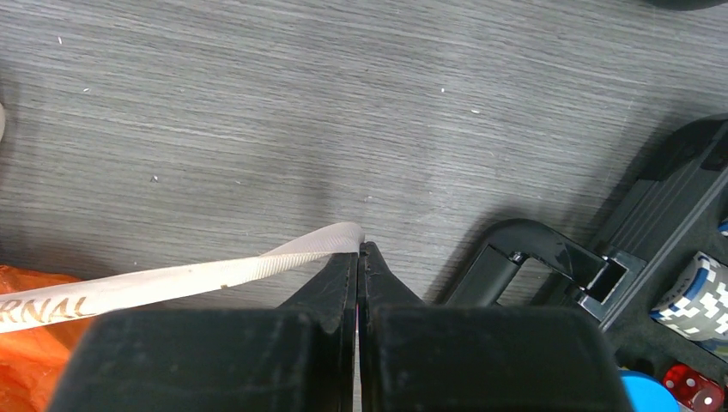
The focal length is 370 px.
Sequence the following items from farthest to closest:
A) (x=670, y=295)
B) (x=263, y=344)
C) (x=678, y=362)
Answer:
(x=678, y=362) > (x=670, y=295) > (x=263, y=344)

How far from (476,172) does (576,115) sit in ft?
0.21

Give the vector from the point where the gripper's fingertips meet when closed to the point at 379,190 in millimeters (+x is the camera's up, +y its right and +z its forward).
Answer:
(27, 11, 63)

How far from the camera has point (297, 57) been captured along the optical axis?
19.2 cm

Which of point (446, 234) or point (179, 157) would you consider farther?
point (446, 234)

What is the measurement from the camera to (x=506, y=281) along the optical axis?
0.20 meters

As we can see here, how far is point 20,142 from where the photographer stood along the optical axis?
193mm

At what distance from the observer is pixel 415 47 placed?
19.5 cm

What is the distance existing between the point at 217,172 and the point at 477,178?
0.15 m

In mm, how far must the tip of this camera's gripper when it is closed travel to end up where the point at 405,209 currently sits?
73

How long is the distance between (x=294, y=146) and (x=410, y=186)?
0.07m

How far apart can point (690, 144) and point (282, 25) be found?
8.61 inches

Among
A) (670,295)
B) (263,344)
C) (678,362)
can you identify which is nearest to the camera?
(263,344)

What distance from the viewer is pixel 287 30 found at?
18.9 centimetres

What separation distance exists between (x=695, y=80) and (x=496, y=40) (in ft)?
0.39

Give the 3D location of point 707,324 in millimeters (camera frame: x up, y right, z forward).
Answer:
(-55, 161, 173)

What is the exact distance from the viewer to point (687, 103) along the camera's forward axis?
212 millimetres

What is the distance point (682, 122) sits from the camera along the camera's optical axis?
214 mm

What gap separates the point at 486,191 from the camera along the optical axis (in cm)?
21.7

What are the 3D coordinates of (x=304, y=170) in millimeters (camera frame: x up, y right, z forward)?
(21, -34, 207)

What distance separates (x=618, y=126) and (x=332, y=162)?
16.6 cm

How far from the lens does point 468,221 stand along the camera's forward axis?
0.725ft

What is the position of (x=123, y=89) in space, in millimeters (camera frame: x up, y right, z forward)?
(61, -126, 190)

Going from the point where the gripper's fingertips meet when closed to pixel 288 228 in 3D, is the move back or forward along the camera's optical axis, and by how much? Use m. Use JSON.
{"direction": "forward", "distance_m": 0.065}

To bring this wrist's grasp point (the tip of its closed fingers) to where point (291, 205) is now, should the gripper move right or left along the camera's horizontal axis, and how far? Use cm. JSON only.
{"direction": "left", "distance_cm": 3.9}

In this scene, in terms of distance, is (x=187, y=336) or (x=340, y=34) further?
(x=340, y=34)

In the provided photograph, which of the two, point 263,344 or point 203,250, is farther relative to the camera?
point 203,250
